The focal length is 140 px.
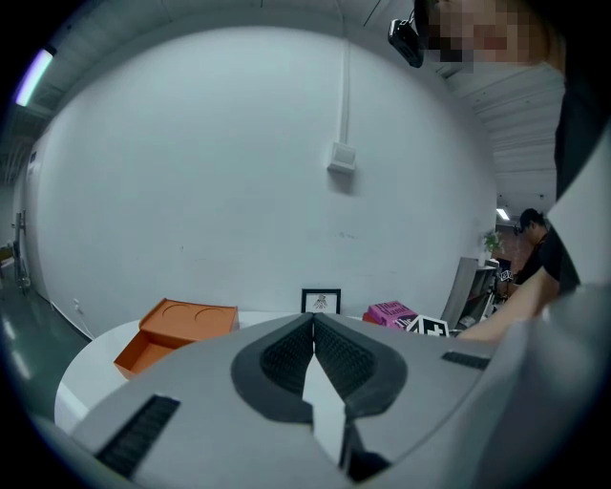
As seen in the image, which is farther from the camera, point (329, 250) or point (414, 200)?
point (414, 200)

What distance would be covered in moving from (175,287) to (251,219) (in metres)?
0.405

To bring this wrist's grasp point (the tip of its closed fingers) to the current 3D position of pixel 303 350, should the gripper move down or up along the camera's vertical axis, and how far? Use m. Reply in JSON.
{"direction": "down", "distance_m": 0.018}

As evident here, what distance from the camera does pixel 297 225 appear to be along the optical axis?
0.481 m

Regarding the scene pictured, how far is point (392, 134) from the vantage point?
1.616ft

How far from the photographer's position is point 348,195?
498mm

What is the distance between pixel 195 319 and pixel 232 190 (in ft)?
1.302

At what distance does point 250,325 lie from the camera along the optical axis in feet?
1.380

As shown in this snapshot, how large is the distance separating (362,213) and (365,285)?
0.969ft

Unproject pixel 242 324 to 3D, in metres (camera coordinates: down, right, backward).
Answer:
(0.266, -0.212, -0.417)

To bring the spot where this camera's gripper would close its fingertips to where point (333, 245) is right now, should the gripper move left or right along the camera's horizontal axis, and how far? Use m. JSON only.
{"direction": "right", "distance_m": 0.087}

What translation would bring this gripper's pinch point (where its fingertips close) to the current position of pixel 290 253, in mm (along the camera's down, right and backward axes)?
(-20, -65, -381)

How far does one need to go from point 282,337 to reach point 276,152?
51.3 cm

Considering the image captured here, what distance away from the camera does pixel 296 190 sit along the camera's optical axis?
1.514 ft

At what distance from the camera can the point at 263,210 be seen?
0.452 meters

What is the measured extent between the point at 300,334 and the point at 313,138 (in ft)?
1.831

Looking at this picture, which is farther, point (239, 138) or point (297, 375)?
point (239, 138)

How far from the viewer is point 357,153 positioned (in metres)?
0.479

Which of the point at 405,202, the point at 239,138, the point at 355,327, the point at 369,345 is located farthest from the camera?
the point at 405,202

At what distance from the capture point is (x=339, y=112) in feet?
1.436

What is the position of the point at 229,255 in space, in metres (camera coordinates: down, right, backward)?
(0.040, -0.262, -0.452)

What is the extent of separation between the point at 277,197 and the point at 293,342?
1.454 feet

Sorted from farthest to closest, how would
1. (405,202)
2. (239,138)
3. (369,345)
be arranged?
(405,202), (239,138), (369,345)

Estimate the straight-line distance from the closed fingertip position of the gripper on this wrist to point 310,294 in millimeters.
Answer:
422

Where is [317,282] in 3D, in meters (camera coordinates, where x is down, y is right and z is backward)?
(0.144, 0.038, -0.526)

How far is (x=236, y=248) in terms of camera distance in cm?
45.3

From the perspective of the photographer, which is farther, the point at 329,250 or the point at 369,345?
the point at 329,250
